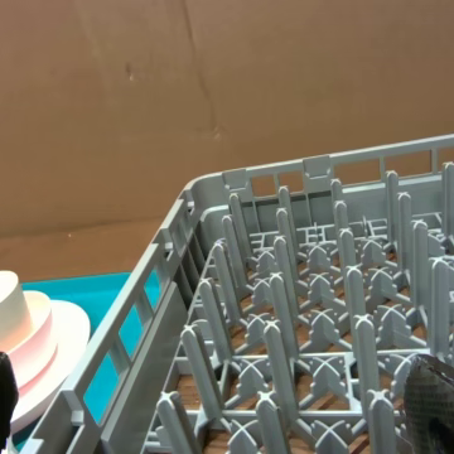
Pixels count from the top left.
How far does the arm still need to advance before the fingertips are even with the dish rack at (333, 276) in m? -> Approximately 0.278 m
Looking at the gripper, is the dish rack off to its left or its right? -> Right
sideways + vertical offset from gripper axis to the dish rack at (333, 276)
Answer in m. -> Right by 0.123 m, down by 0.144 m
